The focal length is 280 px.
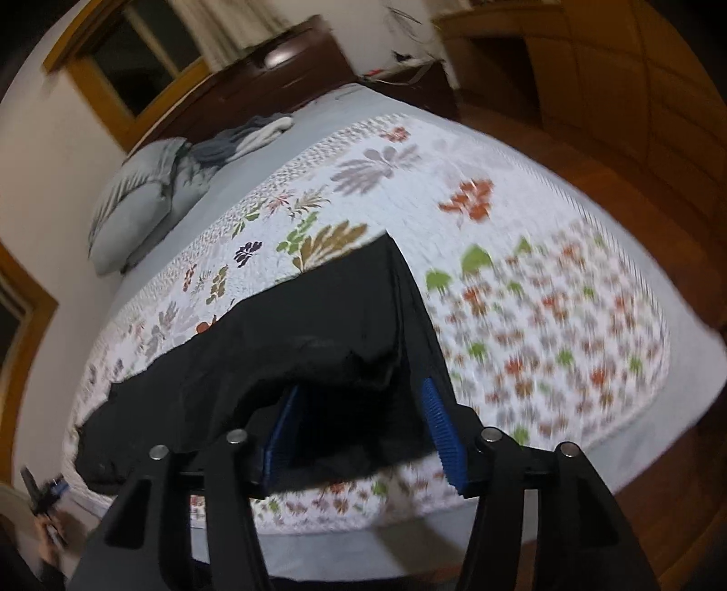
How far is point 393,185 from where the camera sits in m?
0.371

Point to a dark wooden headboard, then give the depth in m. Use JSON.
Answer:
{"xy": [273, 77], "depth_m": 1.296}

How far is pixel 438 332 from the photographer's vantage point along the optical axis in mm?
213

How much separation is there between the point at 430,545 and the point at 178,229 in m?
1.373

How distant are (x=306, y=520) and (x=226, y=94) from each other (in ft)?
7.106

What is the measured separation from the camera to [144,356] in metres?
0.557

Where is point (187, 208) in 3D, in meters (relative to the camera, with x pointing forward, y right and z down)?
(1.117, -0.860, -0.500)

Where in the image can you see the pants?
(318, 318)

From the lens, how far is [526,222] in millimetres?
237

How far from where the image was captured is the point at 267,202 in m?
0.605

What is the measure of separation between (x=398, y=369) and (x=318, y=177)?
18.80 inches

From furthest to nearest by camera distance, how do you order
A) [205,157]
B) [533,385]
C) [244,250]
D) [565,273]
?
[205,157]
[244,250]
[565,273]
[533,385]

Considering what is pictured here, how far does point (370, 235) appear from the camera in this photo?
32.1 cm

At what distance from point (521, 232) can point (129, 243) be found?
1595 mm

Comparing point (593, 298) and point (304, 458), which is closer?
point (593, 298)

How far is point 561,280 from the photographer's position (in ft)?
0.610

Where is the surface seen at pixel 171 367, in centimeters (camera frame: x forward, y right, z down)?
(38.4, -32.2, 9.6)

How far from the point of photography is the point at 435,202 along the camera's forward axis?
1.012 feet

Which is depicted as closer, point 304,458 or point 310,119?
point 304,458
